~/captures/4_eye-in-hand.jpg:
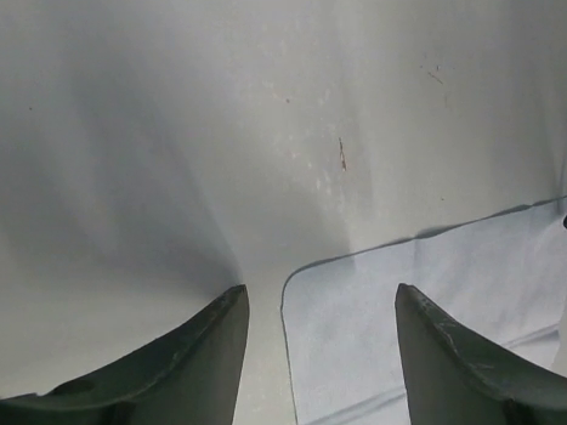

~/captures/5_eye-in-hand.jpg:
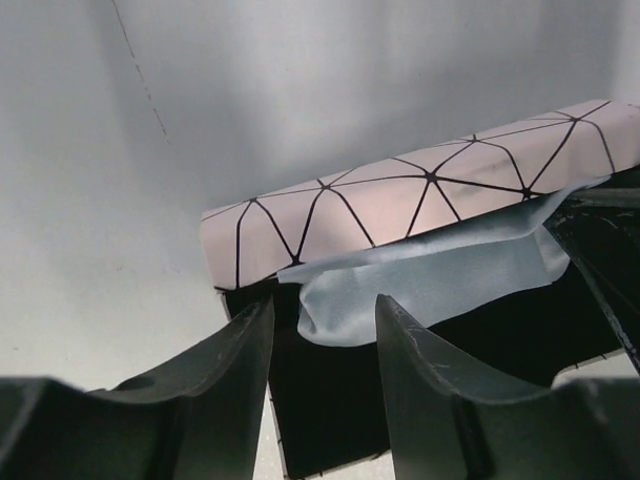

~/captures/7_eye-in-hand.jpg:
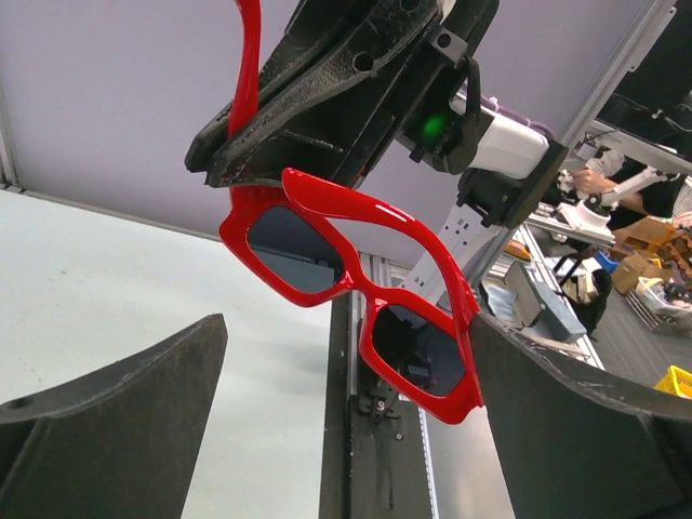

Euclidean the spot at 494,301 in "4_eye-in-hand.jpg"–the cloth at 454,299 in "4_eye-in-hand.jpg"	2.4 cm.
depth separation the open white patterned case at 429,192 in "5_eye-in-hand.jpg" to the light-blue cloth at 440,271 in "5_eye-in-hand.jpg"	3.6 cm.
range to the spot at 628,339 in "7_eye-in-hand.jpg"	236.4 cm.
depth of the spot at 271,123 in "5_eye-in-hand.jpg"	14.5 cm.
